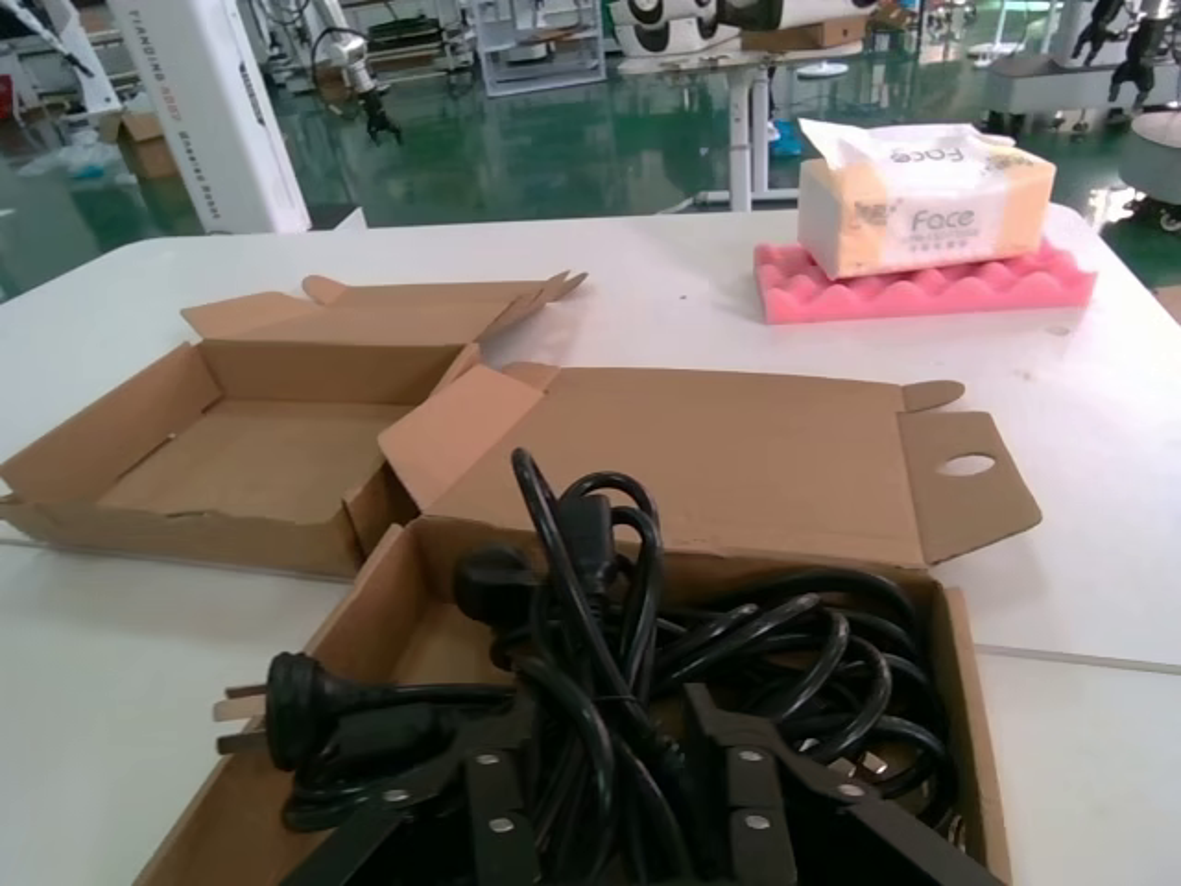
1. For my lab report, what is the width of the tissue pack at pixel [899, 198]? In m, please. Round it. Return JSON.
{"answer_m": 0.17}
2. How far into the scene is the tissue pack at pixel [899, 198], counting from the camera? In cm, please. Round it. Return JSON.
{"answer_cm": 50}
